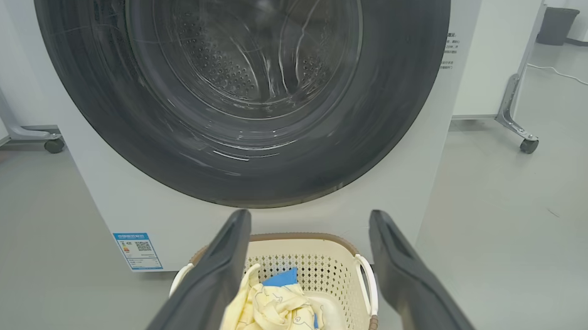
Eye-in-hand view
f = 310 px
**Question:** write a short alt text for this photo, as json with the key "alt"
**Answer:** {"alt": "a gripper in front of a front-loading washing machine, with a basket of cloth on the floor below it"}

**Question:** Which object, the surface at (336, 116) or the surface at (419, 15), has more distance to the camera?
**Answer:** The surface at (336, 116)

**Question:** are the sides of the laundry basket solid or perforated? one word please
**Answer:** perforated

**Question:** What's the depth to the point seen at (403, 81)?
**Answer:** ~381 millimetres

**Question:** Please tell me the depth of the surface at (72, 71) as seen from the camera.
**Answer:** ~386 millimetres

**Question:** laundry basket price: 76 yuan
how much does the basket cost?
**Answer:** 76 yuan

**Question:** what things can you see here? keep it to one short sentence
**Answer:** there's a front-loading washing machine, a basket with yellow cloth in it, two dark gripper fingers, wheeled stands and a grey bin.

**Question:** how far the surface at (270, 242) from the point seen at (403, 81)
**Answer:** ~346 millimetres

